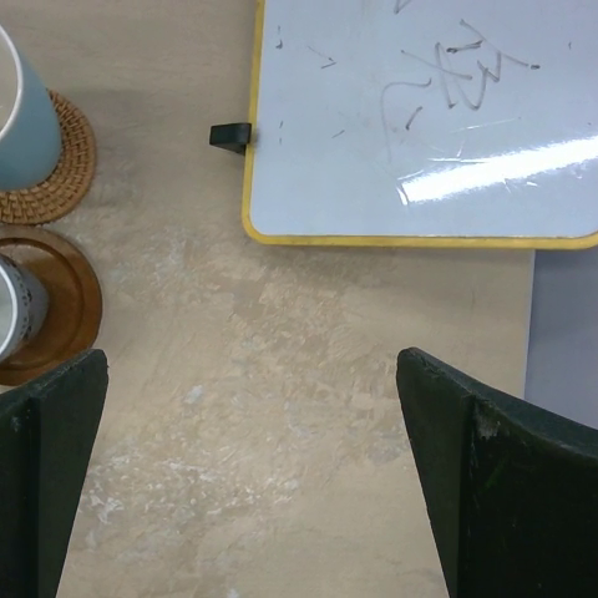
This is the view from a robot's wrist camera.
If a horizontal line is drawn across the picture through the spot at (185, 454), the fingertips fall above it.
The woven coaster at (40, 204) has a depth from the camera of 33.4 centimetres.
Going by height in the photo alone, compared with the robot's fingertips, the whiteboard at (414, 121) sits higher.
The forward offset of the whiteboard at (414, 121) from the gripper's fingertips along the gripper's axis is 17.3 centimetres.
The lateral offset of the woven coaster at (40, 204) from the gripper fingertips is 14.6 centimetres to the left.
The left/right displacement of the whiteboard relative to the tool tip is 9.2 centimetres to the right.
